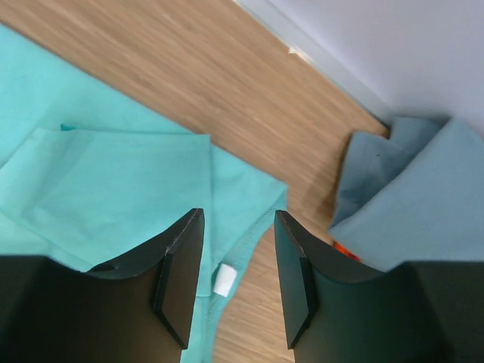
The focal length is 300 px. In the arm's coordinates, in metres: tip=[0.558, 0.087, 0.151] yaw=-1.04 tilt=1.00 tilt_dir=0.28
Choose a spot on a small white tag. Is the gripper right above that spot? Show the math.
Small white tag: at (228, 274)
Going straight down, the gripper lands at: (188, 210)
Gap right in the image ≈ 0.036 m
Gap up in the image ≈ -0.058 m
Image right, in the arm's axes = (cos(yaw), sin(yaw)) = (cos(-1.04), sin(-1.04)) = (0.506, -0.862)
Image up, in the arm's axes = (-sin(yaw), cos(yaw)) = (0.862, 0.506)
Move = gap right × image right + gap up × image up = 0.036 × (0.506, -0.862) + (-0.058) × (0.862, 0.506) = (-0.032, -0.060) m
New position = tip + move = (0.558, 0.087) + (-0.032, -0.060) = (0.526, 0.027) m
Length of the move = √((-0.032)² + (-0.060)²) = 0.068 m
Lined up (within 0.02 m)? 0.068 ≥ 0.02, so no
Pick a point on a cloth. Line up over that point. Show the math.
Cloth: at (100, 173)
Going straight down, the gripper lands at: (188, 210)
Gap right in the image ≈ -0.075 m
Gap up in the image ≈ 0.030 m
Image right, in the arm's axes = (cos(yaw), sin(yaw)) = (cos(-1.04), sin(-1.04)) = (0.506, -0.862)
Image up, in the arm's axes = (-sin(yaw), cos(yaw)) = (0.862, 0.506)
Move = gap right × image right + gap up × image up = -0.075 × (0.506, -0.862) + 0.030 × (0.862, 0.506) = (-0.012, 0.080) m
New position = tip + move = (0.558, 0.087) + (-0.012, 0.080) = (0.546, 0.167) m
Length of the move = √((-0.012)² + 0.080²) = 0.081 m
Lined up before moving (within 0.02 m)? 0.081 ≥ 0.02, so no
